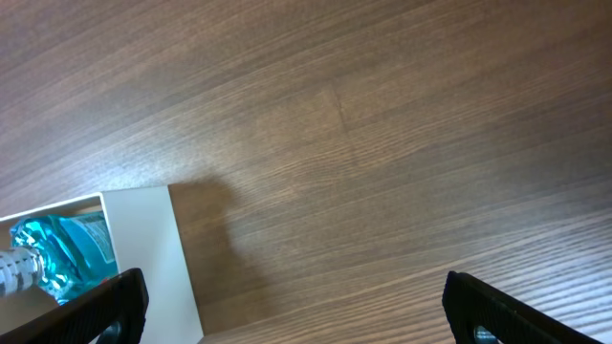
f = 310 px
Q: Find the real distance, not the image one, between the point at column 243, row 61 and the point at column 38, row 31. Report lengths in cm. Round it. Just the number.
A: 28
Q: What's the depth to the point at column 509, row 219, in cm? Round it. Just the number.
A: 31
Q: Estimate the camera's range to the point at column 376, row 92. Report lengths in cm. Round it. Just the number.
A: 33
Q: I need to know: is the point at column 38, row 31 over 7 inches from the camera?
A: yep
